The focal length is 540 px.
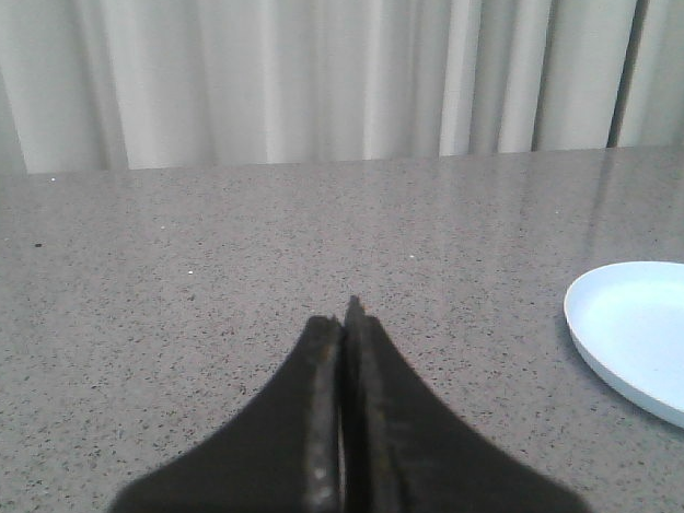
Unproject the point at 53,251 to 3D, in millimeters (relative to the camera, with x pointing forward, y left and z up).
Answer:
(514, 273, 6)

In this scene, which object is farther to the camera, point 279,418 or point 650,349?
point 650,349

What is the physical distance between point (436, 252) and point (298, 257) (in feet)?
0.421

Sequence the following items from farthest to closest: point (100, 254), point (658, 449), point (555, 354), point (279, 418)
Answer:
point (100, 254) → point (555, 354) → point (658, 449) → point (279, 418)

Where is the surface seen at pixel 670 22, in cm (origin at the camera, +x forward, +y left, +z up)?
(70.4, -43.7, 31.2)

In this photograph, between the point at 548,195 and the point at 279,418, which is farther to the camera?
the point at 548,195

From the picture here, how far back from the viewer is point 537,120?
76.2 centimetres

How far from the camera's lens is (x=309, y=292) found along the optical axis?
443mm

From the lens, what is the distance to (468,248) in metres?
0.505

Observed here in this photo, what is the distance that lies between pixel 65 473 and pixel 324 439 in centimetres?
27.9

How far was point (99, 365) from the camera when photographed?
1.209ft

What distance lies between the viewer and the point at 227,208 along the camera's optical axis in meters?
0.595

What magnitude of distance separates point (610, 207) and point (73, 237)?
0.559 meters

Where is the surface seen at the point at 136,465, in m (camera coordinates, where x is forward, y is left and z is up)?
(0.298, 0.111, -0.112)

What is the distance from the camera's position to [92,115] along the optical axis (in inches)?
27.11

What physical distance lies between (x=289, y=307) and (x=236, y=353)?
0.063 meters

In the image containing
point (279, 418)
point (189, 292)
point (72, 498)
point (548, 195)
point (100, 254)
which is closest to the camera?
point (279, 418)

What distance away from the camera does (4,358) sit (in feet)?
1.237

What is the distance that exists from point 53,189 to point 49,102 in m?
0.112

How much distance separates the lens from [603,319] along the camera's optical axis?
39.8cm

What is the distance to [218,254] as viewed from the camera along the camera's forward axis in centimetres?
50.3

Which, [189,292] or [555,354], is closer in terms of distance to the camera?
[555,354]

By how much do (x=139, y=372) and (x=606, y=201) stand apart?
506mm
